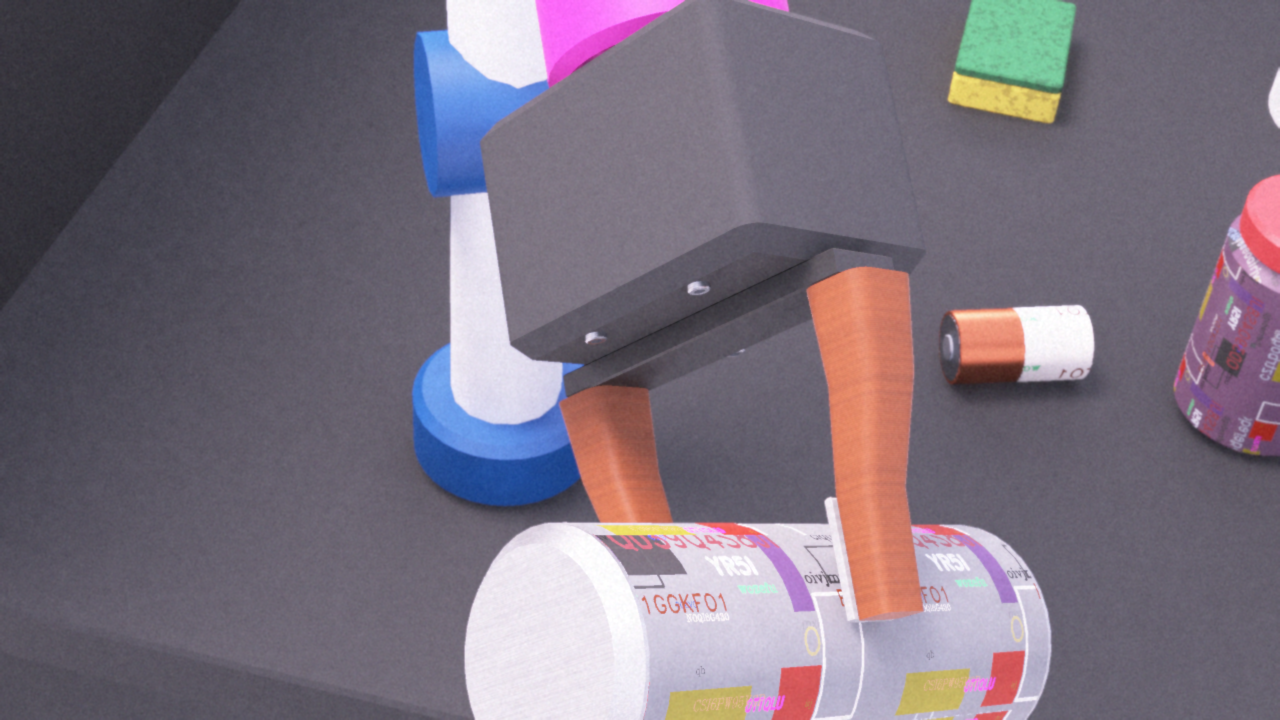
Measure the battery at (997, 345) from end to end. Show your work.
Physical size ≈ 6.7 cm
Opposite edges: (939, 348), (1092, 341)
Apparent size = √((1092 − 939)² + (348 − 341)²) = 153 px
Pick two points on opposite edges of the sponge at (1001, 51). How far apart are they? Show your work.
Physical size ≈ 5.6 cm
Opposite edges: (961, 43), (1065, 64)
Apparent size = √((1065 − 961)² + (64 − 43)²) = 106 px
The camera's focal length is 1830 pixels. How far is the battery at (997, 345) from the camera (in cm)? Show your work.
Depth = focal length × physical size / apparent size = 1830 × 6.7 / 153 = 80.1 cm
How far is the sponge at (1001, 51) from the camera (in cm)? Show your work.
Depth = focal length × physical size / apparent size = 1830 × 5.6 / 106 = 96.7 cm
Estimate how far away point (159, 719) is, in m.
1.132
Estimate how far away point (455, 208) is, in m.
0.680
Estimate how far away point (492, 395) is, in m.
0.729
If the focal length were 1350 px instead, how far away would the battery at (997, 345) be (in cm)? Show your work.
Depth = focal length × physical size / apparent size = 1350 × 6.7 / 153 = 59.1 cm
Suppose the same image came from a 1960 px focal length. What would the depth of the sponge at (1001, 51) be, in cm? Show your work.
Depth = focal length × physical size / apparent size = 1960 × 5.6 / 106 = 103.5 cm
